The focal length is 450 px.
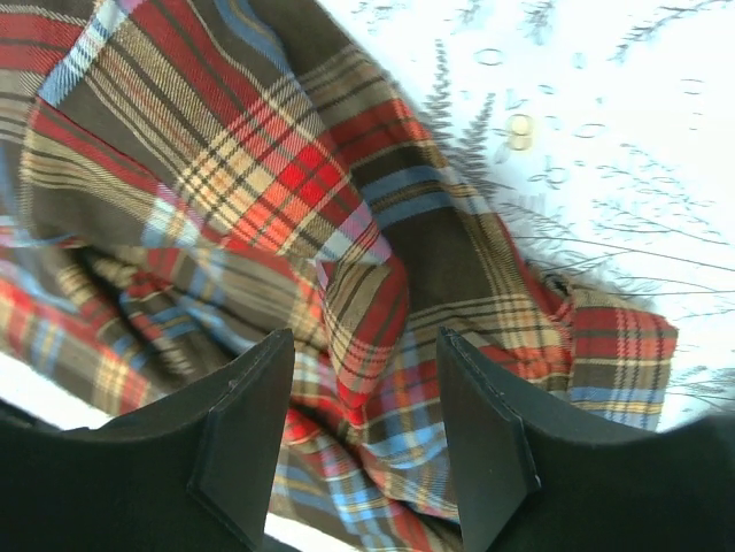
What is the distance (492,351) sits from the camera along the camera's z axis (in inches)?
7.65

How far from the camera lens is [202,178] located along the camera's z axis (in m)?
0.159

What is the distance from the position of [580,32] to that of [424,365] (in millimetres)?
145

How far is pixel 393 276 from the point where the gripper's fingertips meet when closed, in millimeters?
38

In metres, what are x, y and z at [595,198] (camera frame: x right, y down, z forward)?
(0.087, -0.032, 0.171)

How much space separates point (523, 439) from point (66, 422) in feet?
1.578

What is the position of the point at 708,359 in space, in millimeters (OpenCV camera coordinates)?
(139, 32, 183)

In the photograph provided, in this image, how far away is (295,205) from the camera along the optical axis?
0.160 meters

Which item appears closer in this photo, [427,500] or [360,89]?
[360,89]

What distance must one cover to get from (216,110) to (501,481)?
14.1 cm

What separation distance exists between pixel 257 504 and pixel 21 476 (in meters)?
0.073

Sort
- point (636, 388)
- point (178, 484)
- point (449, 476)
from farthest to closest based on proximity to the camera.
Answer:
point (449, 476), point (636, 388), point (178, 484)

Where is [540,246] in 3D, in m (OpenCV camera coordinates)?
(0.072, -0.014, 0.187)

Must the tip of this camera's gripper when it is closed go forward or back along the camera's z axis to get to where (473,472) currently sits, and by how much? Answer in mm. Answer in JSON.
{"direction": "back", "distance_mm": 53}

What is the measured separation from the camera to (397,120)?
182mm

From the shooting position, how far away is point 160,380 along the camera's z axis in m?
0.261

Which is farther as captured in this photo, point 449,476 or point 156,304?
point 156,304

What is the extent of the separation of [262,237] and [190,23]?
2.94 inches

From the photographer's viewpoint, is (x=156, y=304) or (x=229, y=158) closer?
(x=229, y=158)

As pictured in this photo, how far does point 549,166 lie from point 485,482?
12.7 cm

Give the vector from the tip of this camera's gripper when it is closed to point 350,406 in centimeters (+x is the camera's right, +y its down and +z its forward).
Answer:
(-0.6, 3.7, 5.5)

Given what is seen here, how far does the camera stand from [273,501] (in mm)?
304

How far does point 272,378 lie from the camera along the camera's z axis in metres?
0.117

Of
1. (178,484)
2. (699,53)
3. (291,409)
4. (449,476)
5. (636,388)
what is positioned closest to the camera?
(178,484)

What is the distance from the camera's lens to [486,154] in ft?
0.586

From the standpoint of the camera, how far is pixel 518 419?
0.248 feet

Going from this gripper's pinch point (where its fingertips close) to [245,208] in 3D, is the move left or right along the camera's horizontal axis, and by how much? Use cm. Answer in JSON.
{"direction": "left", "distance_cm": 4.2}
